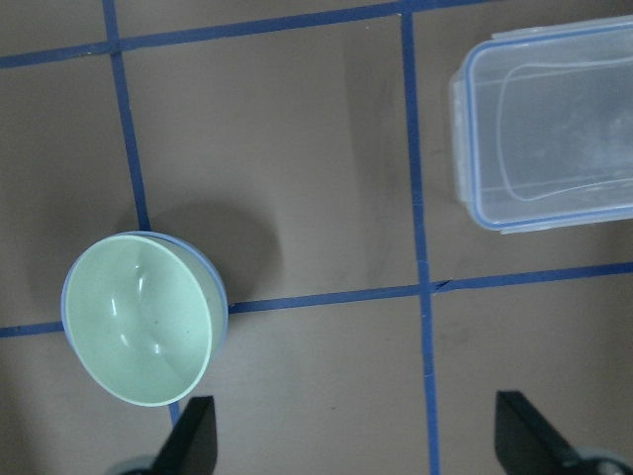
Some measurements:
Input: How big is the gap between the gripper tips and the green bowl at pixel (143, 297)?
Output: About 30.1 cm from the green bowl at pixel (143, 297).
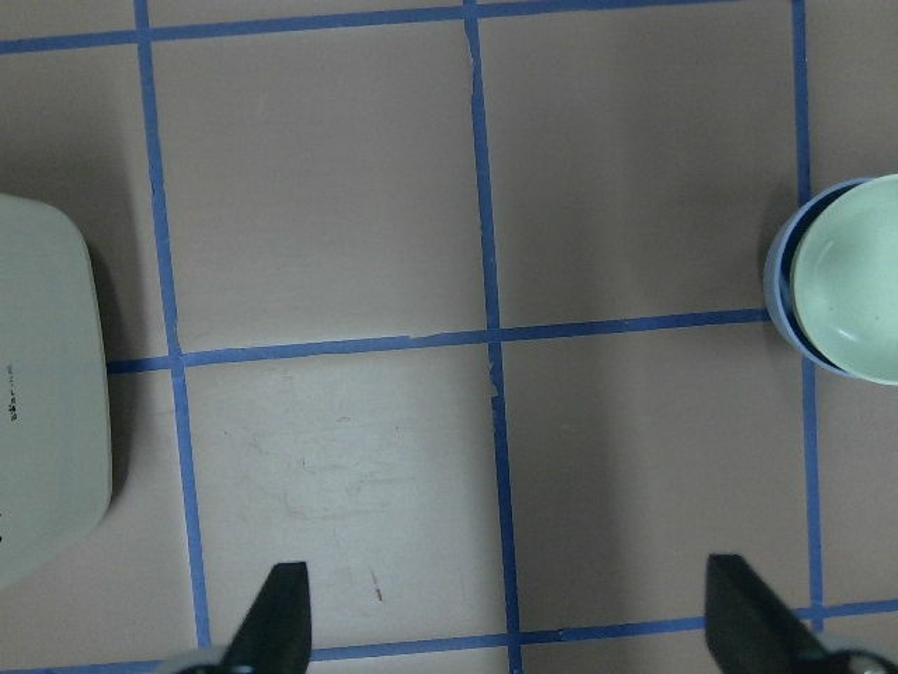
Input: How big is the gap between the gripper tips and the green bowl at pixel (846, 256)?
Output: About 43.5 cm from the green bowl at pixel (846, 256).
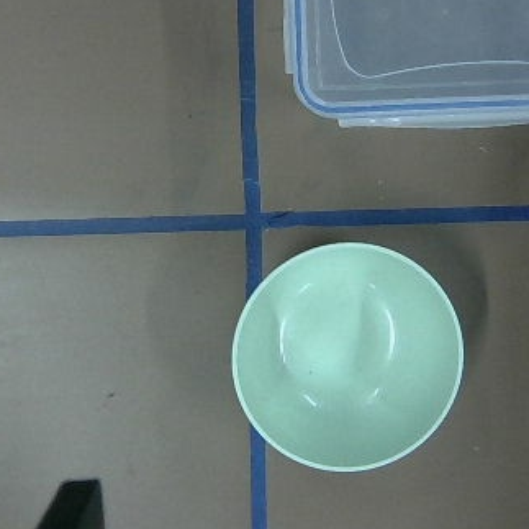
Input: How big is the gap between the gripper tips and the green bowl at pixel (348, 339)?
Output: About 32.6 cm from the green bowl at pixel (348, 339).
